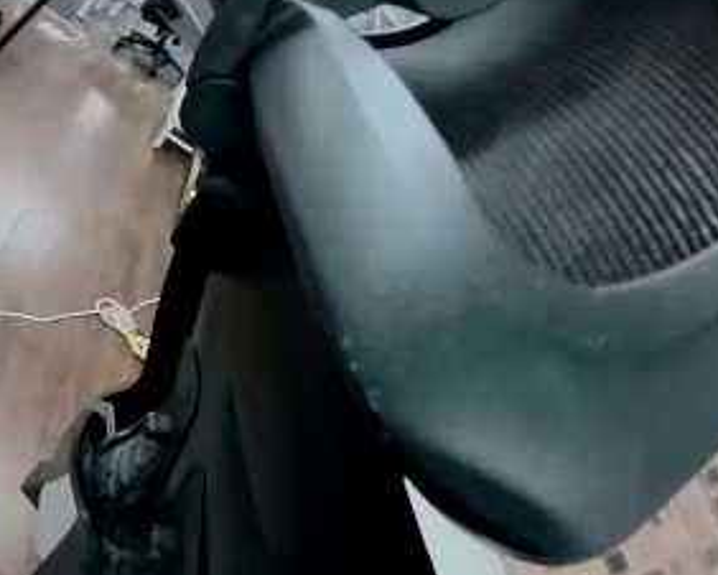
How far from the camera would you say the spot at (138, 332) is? Around 134.0 centimeters.
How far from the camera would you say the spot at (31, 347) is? Around 98.4 centimeters.
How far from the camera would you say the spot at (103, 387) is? Around 108.6 centimeters.
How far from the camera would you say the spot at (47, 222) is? Around 132.3 centimeters.
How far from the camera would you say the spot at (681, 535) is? Around 48.7 centimeters.
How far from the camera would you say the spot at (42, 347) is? Around 101.0 centimeters.
